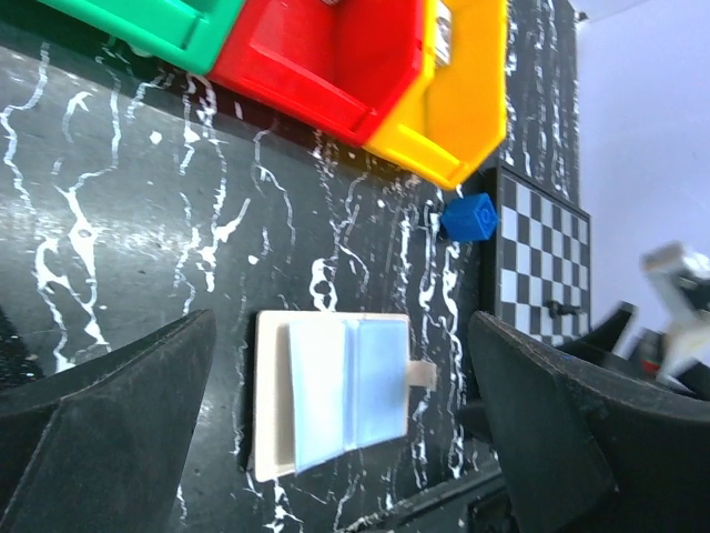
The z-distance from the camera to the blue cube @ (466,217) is 40.7 centimetres.
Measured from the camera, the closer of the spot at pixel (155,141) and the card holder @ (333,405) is the spot at pixel (155,141).
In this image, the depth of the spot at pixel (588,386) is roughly 8.3 centimetres.
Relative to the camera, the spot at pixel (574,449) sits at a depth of 8.2 centimetres.
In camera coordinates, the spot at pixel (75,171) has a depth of 21.1 centimetres.
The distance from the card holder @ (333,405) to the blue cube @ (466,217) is 21.3 centimetres.
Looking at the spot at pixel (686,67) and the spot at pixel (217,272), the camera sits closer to the spot at pixel (217,272).
